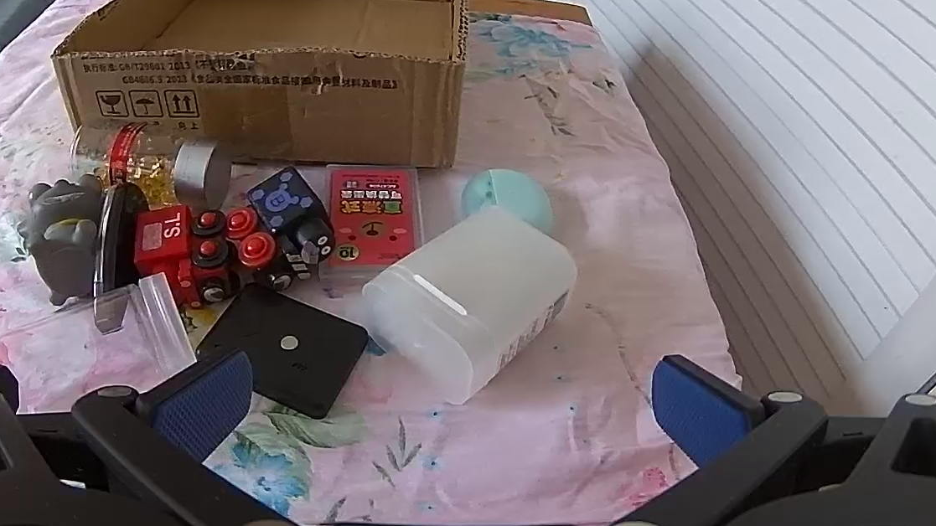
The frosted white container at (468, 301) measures 86 millimetres across.
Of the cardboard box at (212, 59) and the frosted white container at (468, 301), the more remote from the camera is the cardboard box.
